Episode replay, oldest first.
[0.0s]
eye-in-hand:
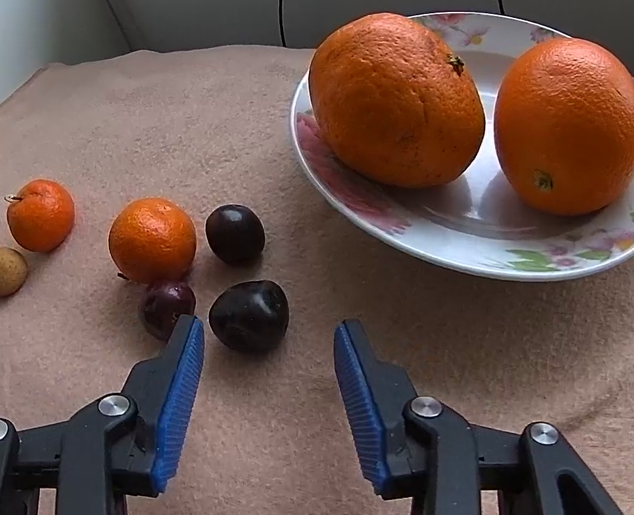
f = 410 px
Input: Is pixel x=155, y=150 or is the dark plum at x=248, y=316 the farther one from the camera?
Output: Pixel x=155, y=150
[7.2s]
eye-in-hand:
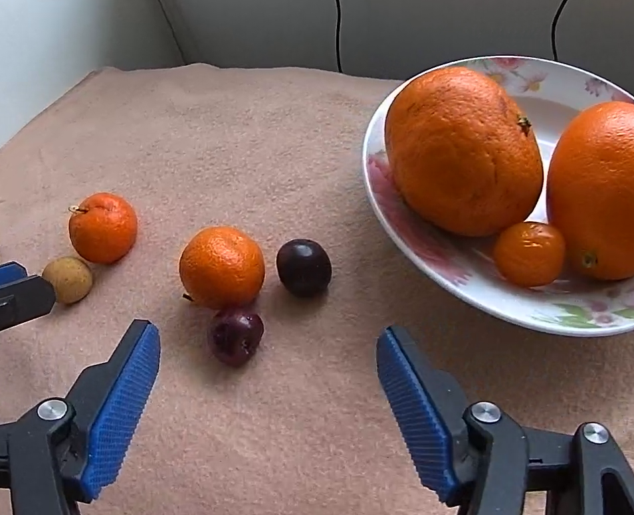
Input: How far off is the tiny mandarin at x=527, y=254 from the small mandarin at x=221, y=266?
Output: 11.7 cm
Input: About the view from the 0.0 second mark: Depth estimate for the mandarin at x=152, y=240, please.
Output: 14.6 cm
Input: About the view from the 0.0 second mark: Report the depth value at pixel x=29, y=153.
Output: 25.9 cm
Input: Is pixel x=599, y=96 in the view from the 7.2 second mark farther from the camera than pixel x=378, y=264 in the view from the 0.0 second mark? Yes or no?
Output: Yes
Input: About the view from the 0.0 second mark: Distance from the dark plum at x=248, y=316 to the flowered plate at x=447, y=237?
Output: 7.1 cm
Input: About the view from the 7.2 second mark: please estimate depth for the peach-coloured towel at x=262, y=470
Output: 13.4 cm
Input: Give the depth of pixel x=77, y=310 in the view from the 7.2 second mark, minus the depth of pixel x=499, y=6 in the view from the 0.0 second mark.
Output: -9.3 cm
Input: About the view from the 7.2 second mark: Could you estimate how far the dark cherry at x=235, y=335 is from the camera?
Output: 15.6 cm
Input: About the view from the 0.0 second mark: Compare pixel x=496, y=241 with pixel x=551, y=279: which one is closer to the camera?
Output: Pixel x=551, y=279
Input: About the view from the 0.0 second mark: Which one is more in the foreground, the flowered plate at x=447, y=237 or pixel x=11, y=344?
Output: The flowered plate at x=447, y=237
